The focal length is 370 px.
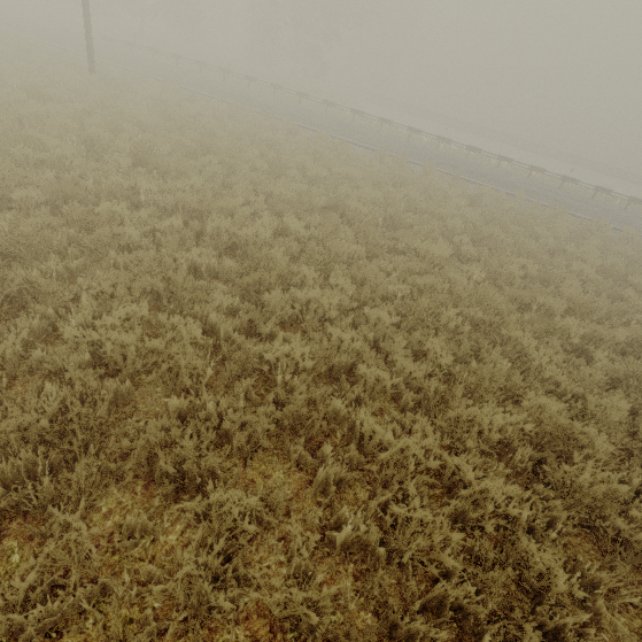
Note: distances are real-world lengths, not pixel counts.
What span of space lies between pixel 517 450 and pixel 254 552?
331 centimetres

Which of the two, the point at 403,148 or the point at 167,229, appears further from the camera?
the point at 403,148

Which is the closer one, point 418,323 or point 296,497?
point 296,497

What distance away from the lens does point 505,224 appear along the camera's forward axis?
12.0m

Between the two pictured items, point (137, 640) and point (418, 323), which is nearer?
point (137, 640)

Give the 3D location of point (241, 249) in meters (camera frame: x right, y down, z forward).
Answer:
(-1.52, -1.36, 6.93)

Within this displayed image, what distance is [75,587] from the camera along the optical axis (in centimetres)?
262

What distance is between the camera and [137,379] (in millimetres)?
4175

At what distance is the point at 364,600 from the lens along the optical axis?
3.06 meters

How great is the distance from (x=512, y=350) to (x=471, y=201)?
950 cm

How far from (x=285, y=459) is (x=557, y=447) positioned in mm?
3352

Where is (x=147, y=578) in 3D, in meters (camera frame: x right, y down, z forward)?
(-1.30, 1.92, 2.73)

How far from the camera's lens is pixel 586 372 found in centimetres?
587

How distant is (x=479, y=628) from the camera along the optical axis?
2957 millimetres

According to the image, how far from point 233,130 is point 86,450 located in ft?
44.7

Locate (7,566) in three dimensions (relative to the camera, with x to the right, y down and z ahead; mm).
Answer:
(-2264, 1771, 2601)

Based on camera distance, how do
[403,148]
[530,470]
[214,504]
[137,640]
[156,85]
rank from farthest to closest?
[403,148] > [156,85] > [530,470] > [214,504] > [137,640]

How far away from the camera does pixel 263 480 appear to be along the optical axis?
3.63 meters

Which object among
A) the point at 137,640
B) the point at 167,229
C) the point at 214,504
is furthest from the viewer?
the point at 167,229

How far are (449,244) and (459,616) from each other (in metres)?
8.79

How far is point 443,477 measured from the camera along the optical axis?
4.12 meters

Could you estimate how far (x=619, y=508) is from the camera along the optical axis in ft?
13.4
